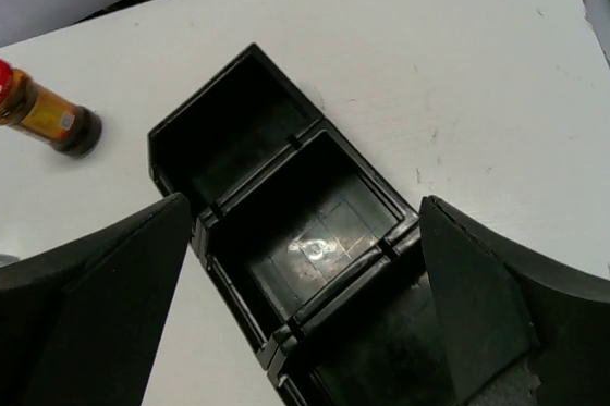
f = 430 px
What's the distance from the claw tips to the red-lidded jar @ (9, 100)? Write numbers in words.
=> seventeen inches
